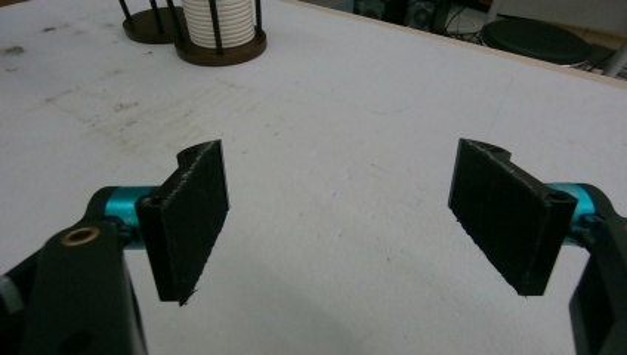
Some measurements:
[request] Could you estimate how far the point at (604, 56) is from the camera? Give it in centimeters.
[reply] 154.1 cm
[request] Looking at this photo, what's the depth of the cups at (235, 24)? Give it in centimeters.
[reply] 35.1 cm
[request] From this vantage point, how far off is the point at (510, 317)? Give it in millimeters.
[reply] 163 mm
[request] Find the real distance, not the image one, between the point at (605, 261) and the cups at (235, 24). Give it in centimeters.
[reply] 36.9 cm
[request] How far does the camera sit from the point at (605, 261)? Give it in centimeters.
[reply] 6.5 cm
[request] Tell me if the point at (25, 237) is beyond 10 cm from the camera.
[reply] yes
